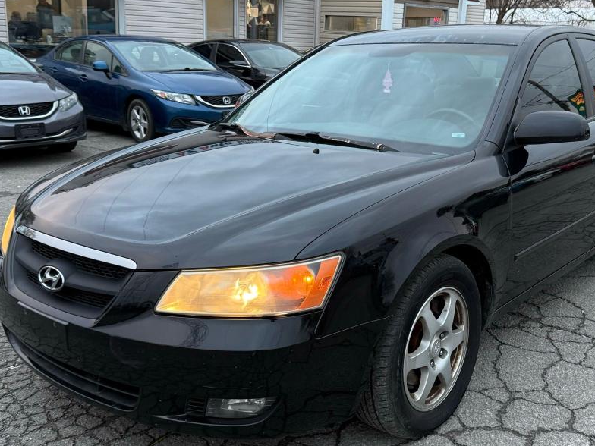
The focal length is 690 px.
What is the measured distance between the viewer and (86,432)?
2756 millimetres

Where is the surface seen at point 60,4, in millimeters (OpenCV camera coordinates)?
(-5103, -4704, 15050)

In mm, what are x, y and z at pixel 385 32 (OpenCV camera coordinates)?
(515, -1106, 3989)

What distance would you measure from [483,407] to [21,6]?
1420 centimetres

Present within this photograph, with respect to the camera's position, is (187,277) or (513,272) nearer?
(187,277)

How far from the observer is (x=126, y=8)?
16.0m

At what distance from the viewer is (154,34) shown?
54.4 ft

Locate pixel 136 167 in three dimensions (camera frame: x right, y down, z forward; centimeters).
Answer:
(-71, -25, 307)

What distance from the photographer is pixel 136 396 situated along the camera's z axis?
2.28 meters

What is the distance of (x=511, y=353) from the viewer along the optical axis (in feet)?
11.3

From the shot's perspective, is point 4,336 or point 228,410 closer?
point 228,410

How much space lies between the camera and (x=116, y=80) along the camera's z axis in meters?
9.87

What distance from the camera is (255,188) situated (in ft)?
8.67

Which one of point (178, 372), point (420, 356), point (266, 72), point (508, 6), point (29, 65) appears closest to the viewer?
point (178, 372)

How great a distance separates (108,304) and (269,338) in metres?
0.55

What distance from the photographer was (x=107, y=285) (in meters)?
2.30

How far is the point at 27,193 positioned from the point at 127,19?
1397cm

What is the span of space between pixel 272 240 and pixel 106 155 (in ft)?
5.23

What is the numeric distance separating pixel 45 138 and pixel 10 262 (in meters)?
5.58

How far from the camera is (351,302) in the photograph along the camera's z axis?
2241 mm

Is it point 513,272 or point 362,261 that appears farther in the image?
point 513,272

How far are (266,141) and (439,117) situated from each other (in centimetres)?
83

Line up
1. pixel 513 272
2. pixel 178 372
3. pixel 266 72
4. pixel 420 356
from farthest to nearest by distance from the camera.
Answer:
pixel 266 72 > pixel 513 272 > pixel 420 356 > pixel 178 372
